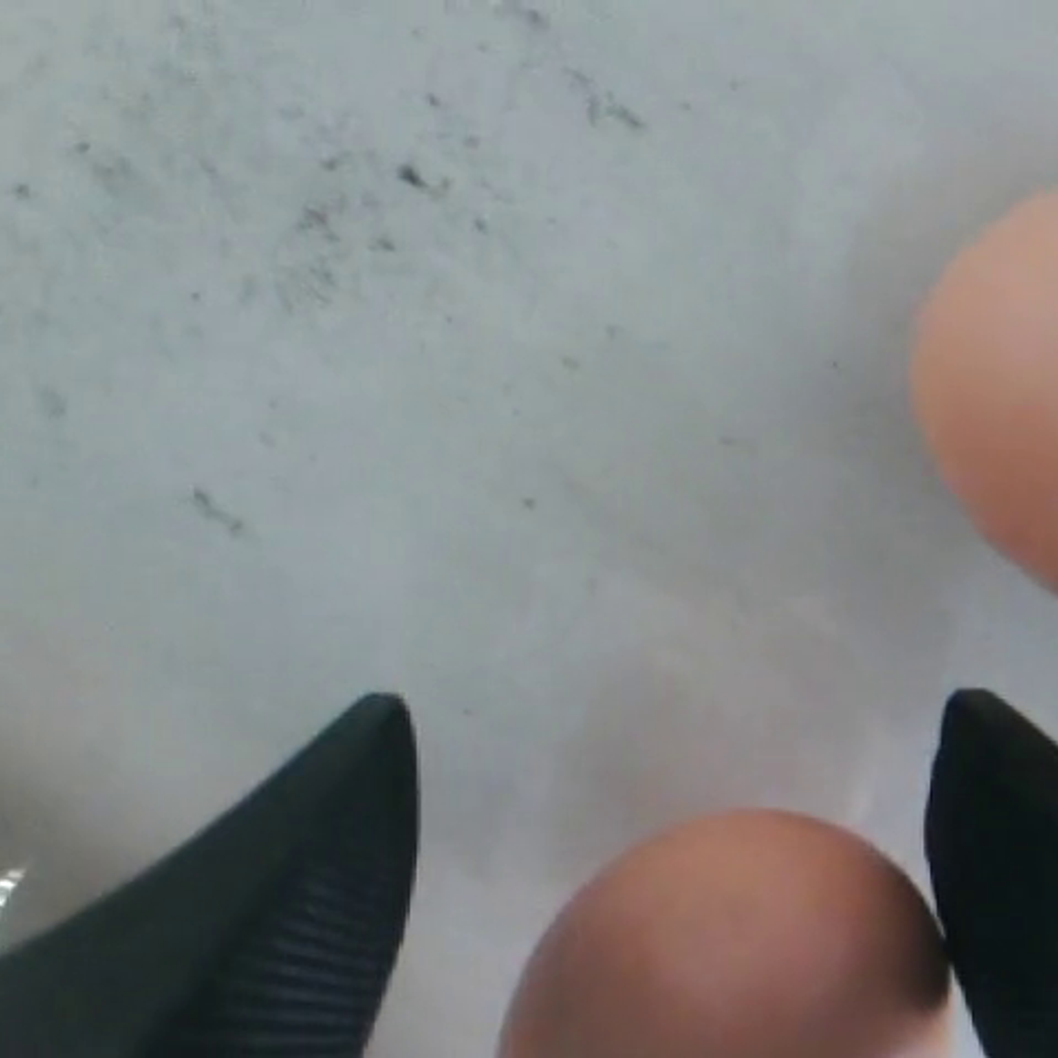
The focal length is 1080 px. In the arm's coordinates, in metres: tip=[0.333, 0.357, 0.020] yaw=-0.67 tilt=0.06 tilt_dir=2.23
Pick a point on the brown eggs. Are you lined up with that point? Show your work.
Brown eggs: at (739, 937)
Going straight down, the gripper lands at: (683, 771)
Gap right in the picture ≈ 0.007 m
Gap up in the picture ≈ -0.002 m
Picture right, in the arm's axes = (cos(yaw), sin(yaw)) = (cos(-0.67), sin(-0.67)) = (0.784, -0.621)
Picture up, in the arm's axes = (-sin(yaw), cos(yaw)) = (0.621, 0.784)
Move = gap right × picture right + gap up × picture up = 0.007 × (0.784, -0.621) + (-0.002) × (0.621, 0.784) = (0.004, -0.006) m
Target = tip + move = (0.333, 0.357) + (0.004, -0.006) = (0.337, 0.351) m
Distance to move = √(0.004² + (-0.006)²) = 0.007 m
Lined up (within 0.02 m)? 0.007 < 0.02, so yes
